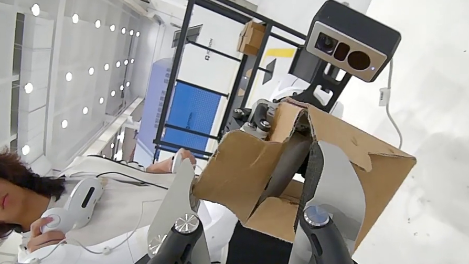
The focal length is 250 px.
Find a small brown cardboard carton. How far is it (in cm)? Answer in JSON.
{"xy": [252, 34], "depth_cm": 141.8}
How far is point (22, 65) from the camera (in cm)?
353.1
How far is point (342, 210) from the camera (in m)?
0.09
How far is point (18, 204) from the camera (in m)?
0.65
